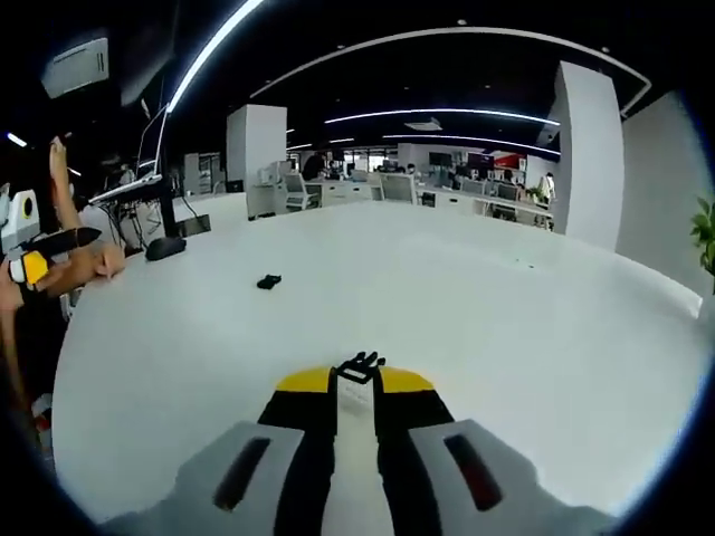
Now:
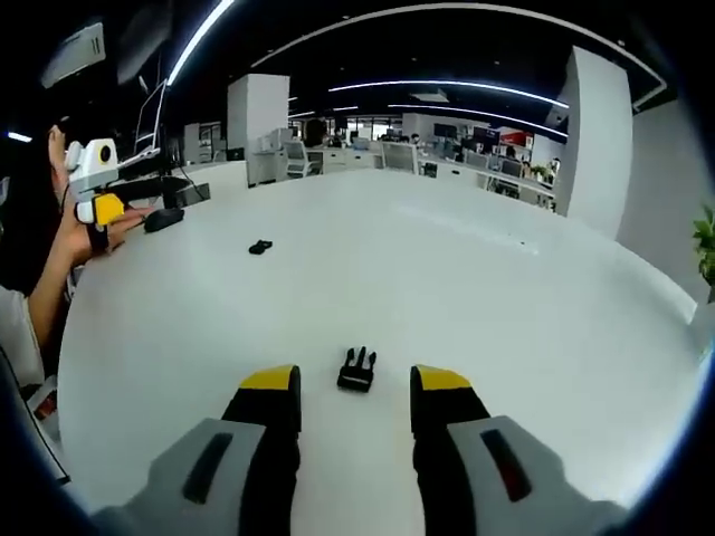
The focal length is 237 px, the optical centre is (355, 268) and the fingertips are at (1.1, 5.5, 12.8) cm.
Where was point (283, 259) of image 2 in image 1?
[291, 293]
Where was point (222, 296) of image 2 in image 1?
[230, 330]
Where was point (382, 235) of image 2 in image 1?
[388, 266]
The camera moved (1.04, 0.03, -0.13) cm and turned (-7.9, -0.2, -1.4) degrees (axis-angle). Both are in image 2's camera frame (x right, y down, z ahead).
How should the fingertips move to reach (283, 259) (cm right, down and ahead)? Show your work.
Same point in image 1: (291, 293)
Lens distortion: small
With the camera's turn undone = (291, 293) rotated by (7.9, 0.2, 1.4) degrees = (292, 259)
Parallax in x = 292 - 283 = 9 px, too small to triangulate
Depth by eye ~ 26.7 cm
Right of the camera ~ -8.5 cm
Down from the camera ~ -1.0 cm
Offset = (right, down, depth) - fingertips = (-8.5, -1.0, 26.7) - (1.1, 5.5, 12.8) = (-9.6, -6.5, 13.9) cm
Between the fingers? no
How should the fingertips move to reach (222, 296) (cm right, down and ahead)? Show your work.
Same point in image 1: (230, 330)
Lens distortion: large, but it has little effect on this depth
With the camera's turn undone = (230, 330) rotated by (7.9, 0.2, 1.4) degrees = (233, 293)
Parallax in x = 233 - 222 = 11 px
Pixels from centre = 233 - 355 = -122 px
Depth = (focal length * move right - pixels from centre * move ahead) / parallax = (237 * 1.04 - (-122) * (-0.13)) / 11 = (246.48 - 15.86) / 11 = 230.62 / 11 = 21.0 cm
Right of the camera ~ -13.4 cm
Down from the camera ~ 2.8 cm
Offset = (right, down, depth) - fingertips = (-13.4, 2.8, 21.0) - (1.1, 5.5, 12.8) = (-14.5, -2.7, 8.2) cm
Between the fingers? no
